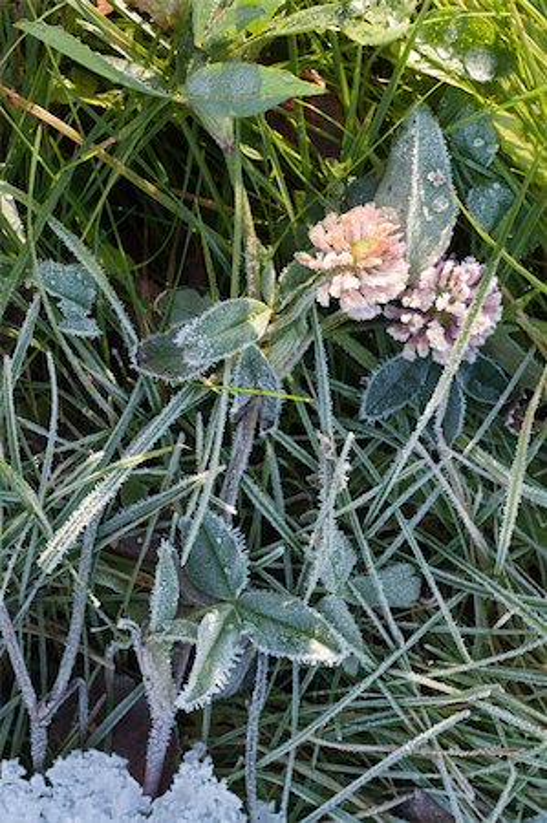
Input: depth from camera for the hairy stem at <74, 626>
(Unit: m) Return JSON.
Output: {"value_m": 0.380}
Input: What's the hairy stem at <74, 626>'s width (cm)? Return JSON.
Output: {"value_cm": 0.3}
